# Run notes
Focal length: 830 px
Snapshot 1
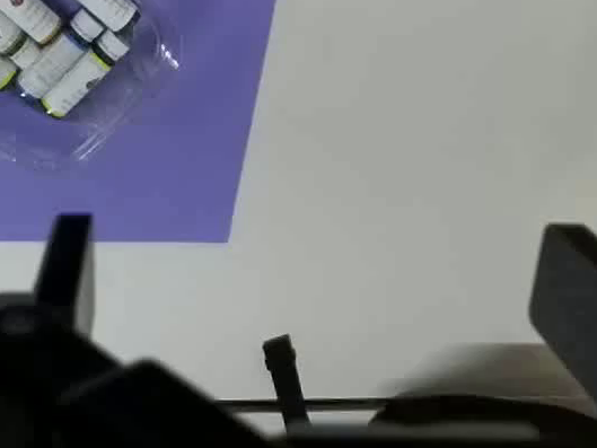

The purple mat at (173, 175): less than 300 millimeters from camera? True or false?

false

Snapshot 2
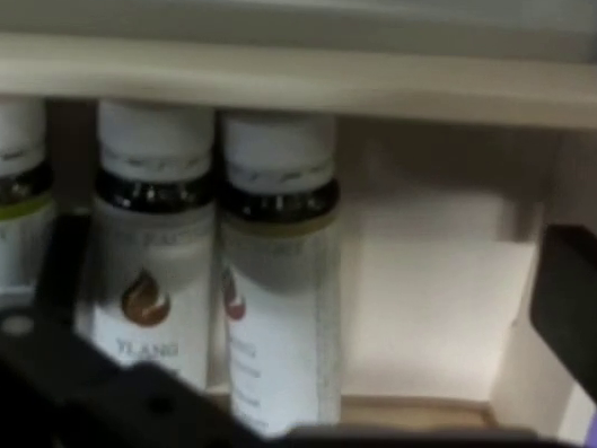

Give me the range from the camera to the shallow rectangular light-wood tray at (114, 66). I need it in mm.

138

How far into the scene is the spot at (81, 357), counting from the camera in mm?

105

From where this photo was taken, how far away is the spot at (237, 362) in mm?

175

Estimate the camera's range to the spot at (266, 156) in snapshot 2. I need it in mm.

152

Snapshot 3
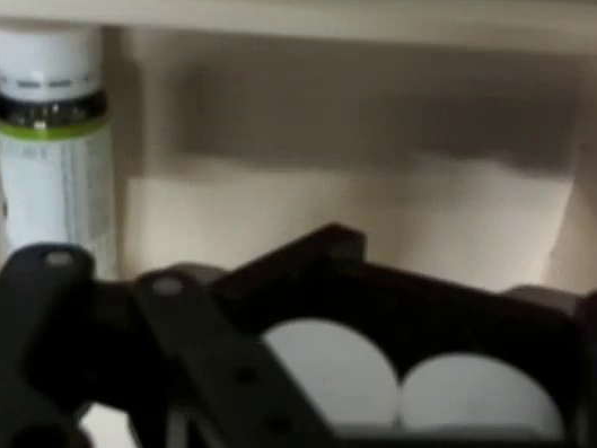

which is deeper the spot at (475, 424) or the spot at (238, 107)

spot at (238, 107)

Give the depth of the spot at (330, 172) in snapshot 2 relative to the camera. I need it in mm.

161

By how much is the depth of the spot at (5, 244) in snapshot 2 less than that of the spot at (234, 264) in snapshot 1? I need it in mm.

623

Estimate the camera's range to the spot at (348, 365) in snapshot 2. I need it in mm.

202

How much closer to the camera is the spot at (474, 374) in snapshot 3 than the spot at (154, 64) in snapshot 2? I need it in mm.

39

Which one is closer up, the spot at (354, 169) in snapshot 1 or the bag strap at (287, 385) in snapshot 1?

spot at (354, 169) in snapshot 1

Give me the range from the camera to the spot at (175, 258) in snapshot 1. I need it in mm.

746

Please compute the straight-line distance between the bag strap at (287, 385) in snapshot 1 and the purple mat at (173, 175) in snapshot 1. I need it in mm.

283

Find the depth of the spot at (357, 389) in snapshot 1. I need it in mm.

925

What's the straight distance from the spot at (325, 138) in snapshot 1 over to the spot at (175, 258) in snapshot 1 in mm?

172

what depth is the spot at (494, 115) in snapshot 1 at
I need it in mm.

760

